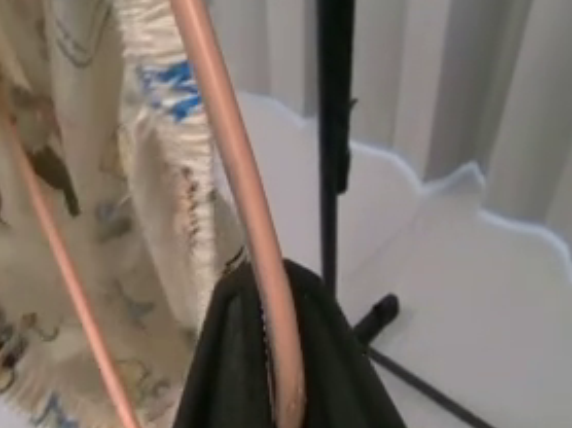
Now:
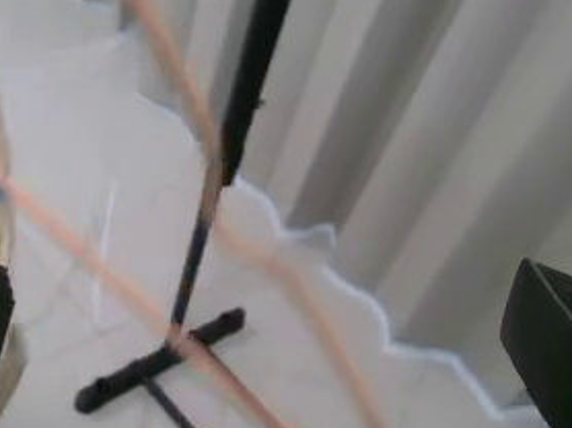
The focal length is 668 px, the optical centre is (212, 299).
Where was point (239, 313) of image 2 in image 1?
[391, 300]
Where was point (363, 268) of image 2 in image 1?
[524, 201]
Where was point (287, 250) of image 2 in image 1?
[431, 204]
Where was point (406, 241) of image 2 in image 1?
[565, 166]
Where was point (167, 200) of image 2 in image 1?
[290, 191]
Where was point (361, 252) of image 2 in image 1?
[516, 185]
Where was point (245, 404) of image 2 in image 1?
[427, 390]
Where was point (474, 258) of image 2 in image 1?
out of view
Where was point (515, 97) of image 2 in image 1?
out of view
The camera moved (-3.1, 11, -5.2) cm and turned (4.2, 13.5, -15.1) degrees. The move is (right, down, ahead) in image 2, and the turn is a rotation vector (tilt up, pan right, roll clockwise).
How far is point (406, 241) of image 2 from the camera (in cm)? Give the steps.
In image 1: (565, 166)
Lens distortion: small
With the camera's turn undone = (565, 166) rotated by (-4.2, -13.5, 15.1) degrees = (396, 293)
Parallax in y = 293 - 241 = 52 px
Pixels from centre = 293 - 299 = -6 px
Depth = (focal length * move down - pixels from centre * move ahead) / parallax = (668 * 11 - (-6) * (-5.2)) / 52 = (7348 - 31.2) / 52 = 7316.8 / 52 = 140.7 cm
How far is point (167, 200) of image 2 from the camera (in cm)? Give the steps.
In image 1: (290, 191)
Lens distortion: small
With the camera's turn undone = (290, 191) rotated by (-4.2, -13.5, 15.1) degrees = (152, 244)
Parallax in y = 244 - 200 = 44 px
Pixels from centre = 244 - 299 = -55 px
Depth = (focal length * move down - pixels from centre * move ahead) / parallax = (668 * 11 - (-55) * (-5.2)) / 44 = (7348 - 286) / 44 = 7062 / 44 = 160.5 cm
